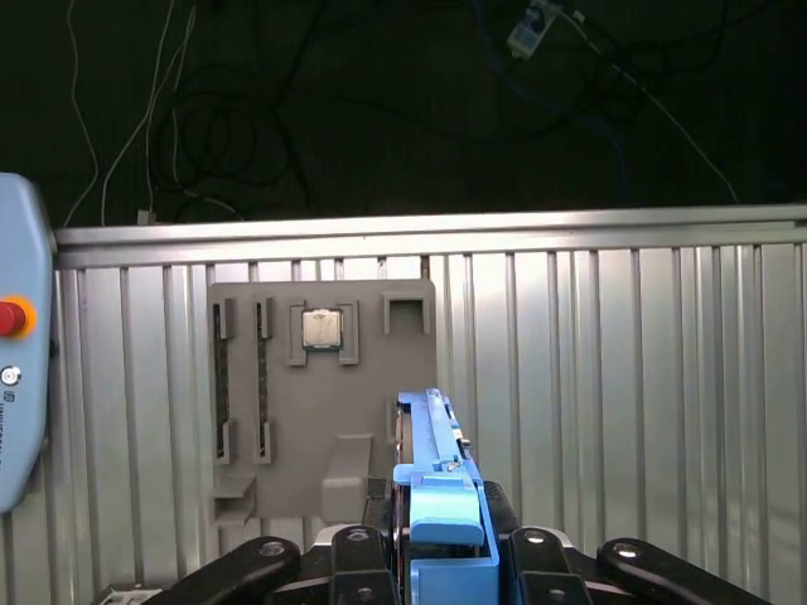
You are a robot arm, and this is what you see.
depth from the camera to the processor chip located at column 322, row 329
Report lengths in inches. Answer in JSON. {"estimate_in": 17.4}
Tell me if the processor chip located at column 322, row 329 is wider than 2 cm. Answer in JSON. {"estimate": true}
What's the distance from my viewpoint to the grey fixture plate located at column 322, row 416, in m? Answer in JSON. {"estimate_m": 0.455}
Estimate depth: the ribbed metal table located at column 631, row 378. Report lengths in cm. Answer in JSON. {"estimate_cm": 47.0}
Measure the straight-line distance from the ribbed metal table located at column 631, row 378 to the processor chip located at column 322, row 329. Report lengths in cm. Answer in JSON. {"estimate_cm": 29.3}
